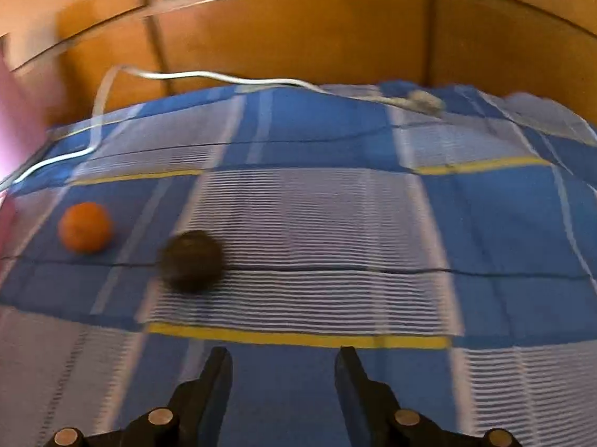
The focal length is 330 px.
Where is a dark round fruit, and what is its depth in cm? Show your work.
Position in the image: (191, 260)
Edges: (159, 268), (223, 255)
Size in pixels = √((223 - 159)² + (268 - 255)²) = 65 px
Real size ≈ 3.8 cm
Distance from the camera = focal length × real size / size in pixels = 330 × 3.8 / 65 = 19.3 cm
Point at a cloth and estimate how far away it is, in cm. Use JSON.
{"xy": [505, 270], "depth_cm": 17.3}
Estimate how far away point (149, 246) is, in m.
0.221
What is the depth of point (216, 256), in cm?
18.2
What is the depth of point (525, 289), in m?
0.161
